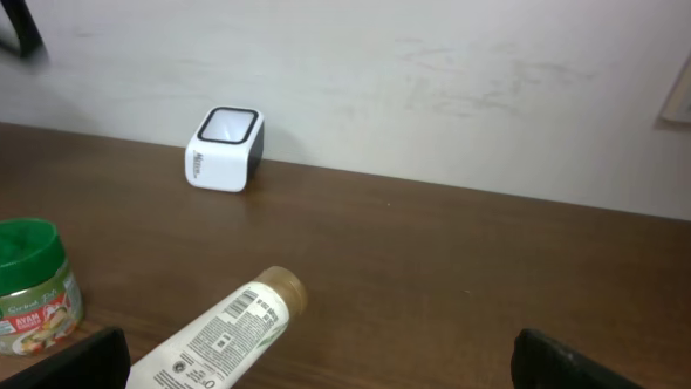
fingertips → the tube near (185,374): 18.1 centimeters
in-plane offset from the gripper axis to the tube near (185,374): left: 8.3 centimeters and down: 12.3 centimeters
